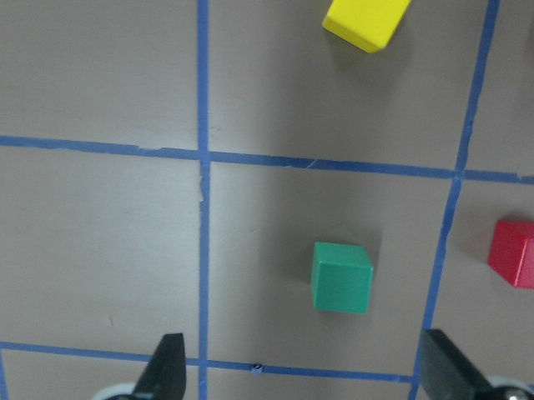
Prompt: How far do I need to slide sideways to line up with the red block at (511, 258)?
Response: Should be 22.9 centimetres to the right.

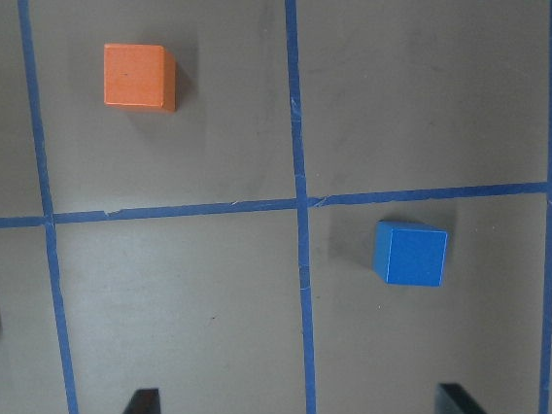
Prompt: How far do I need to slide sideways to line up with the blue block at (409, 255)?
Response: Should be 11.3 centimetres to the right.

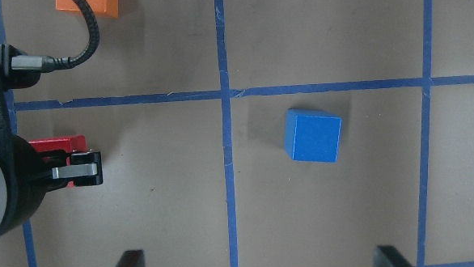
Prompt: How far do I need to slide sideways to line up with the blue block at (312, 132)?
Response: Should be 7.4 centimetres to the right.

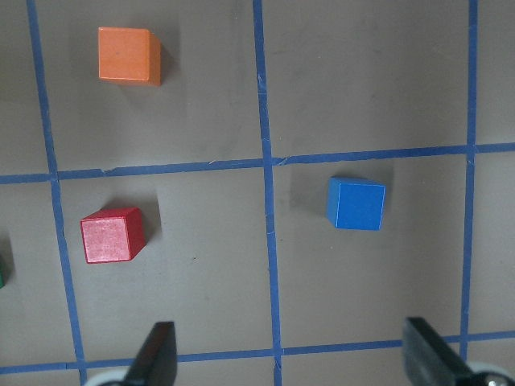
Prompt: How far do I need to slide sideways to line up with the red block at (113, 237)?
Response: Should be 16.4 centimetres to the left.

